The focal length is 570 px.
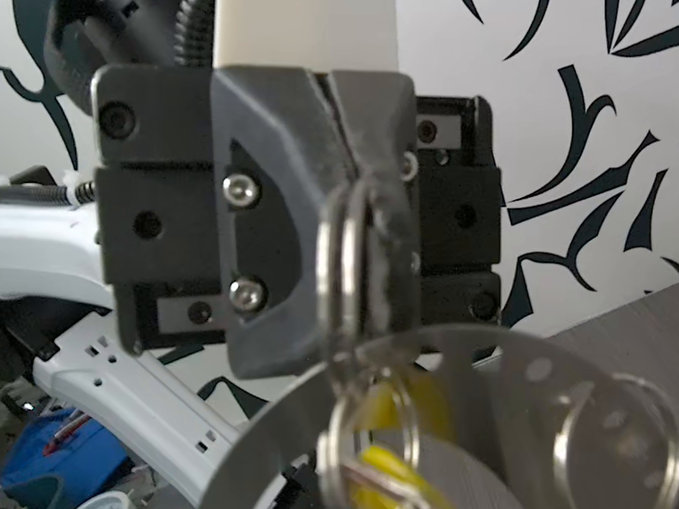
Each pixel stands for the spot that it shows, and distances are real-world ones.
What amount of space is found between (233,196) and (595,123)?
25.80 inches

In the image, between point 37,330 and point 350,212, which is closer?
point 350,212

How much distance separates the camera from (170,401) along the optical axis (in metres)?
0.46

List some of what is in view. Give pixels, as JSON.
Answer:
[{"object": "loose split ring", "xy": [616, 459]}, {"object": "small split ring", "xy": [347, 259]}]

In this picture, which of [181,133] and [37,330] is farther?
[37,330]

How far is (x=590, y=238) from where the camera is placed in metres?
0.73

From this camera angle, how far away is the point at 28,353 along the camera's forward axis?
444 millimetres

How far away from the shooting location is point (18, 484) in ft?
2.59

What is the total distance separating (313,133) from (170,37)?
0.420 ft

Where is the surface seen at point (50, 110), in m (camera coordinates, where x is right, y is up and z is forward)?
(-0.292, 0.141, 0.663)

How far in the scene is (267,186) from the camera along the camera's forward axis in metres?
0.12

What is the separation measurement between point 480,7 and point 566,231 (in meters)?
0.29

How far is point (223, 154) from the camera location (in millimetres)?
127

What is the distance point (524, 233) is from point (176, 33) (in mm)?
603

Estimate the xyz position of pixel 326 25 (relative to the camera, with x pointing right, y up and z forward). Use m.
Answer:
(-0.002, 0.053, 0.145)

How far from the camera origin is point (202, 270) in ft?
0.48

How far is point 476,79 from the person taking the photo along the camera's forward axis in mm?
645

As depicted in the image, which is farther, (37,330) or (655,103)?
(655,103)
